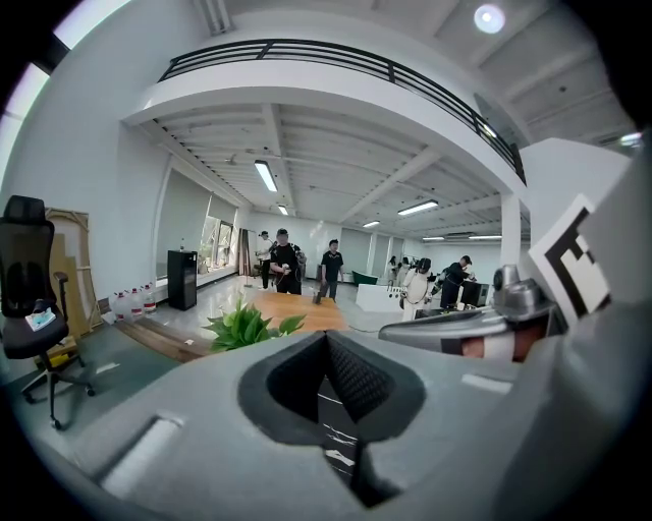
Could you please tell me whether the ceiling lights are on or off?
They are on.
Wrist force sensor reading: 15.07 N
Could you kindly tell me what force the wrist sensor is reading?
The wrist force sensor is reading 15.07 N.
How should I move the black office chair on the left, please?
Hold it by the backrest and roll it slowly, keeping it upright and watching for anything in its path.
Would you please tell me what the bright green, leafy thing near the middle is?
It is a plant with broad green leaves.
How far away from the viewer does pixel (359, 162) sit? Give it in meters. Digits only.
2.22
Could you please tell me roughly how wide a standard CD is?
About 12 centimetres across.
